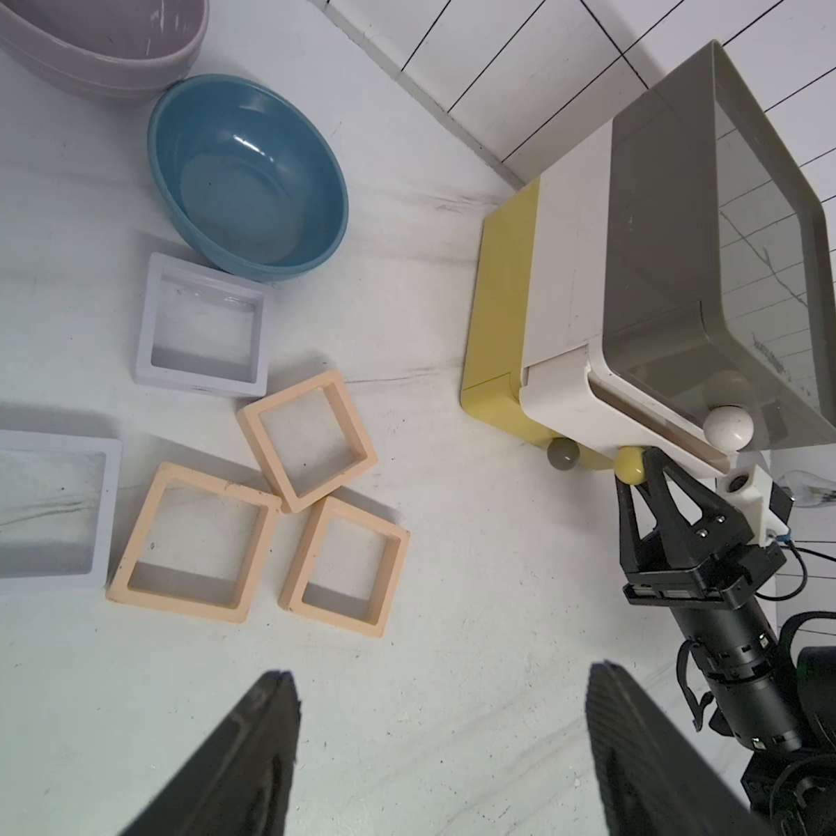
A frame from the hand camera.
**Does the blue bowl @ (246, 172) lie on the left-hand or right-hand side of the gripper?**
Left

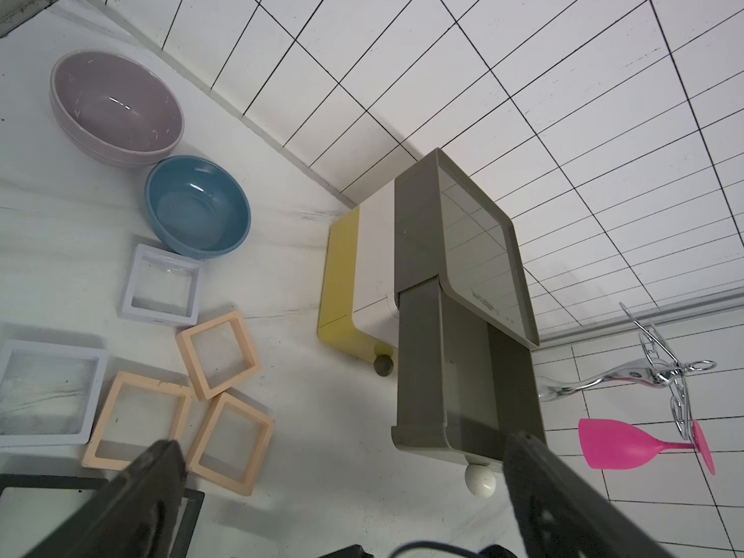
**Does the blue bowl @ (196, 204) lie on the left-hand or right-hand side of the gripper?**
Left

